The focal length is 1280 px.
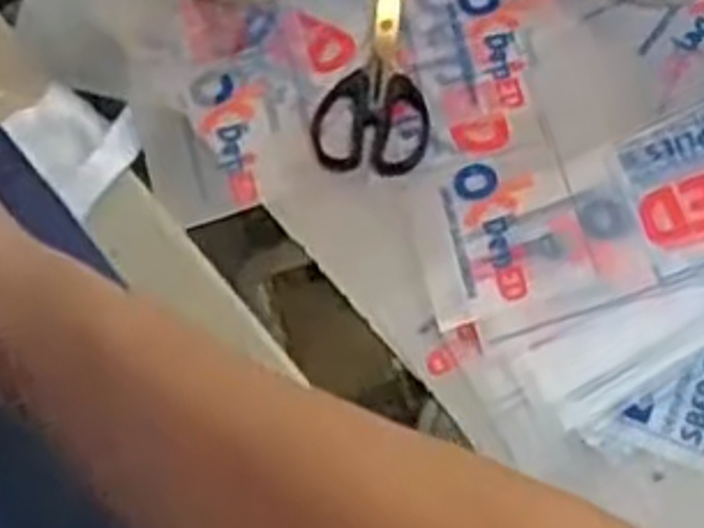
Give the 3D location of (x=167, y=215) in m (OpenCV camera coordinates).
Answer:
(-0.099, -0.027, 0.720)

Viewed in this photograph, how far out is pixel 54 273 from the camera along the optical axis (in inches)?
16.41

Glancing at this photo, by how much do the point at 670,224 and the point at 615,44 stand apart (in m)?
0.129

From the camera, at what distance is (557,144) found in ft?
2.319

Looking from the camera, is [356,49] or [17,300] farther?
[356,49]

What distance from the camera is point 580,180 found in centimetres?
68.9

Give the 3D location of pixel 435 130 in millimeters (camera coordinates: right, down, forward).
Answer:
(47, -76, 727)

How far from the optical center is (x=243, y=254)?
0.710 m

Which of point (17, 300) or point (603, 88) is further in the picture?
point (603, 88)

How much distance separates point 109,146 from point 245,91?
3.18 inches

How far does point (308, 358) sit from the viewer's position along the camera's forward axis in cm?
68.1

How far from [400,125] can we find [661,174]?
0.492ft

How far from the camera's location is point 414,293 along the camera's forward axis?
68.1cm

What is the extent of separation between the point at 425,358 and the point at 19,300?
0.289 m

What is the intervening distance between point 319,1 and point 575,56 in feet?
0.512

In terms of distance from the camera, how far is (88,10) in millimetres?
777

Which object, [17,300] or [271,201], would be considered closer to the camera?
[17,300]

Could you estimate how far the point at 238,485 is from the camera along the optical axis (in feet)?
1.229

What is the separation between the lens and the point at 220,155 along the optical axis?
28.98 inches

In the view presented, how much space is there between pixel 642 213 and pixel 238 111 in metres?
0.238

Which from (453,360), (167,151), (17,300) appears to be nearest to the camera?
(17,300)

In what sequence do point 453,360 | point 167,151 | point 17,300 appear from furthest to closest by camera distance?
point 167,151, point 453,360, point 17,300

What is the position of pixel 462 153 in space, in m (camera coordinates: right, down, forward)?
(0.062, -0.062, 0.717)
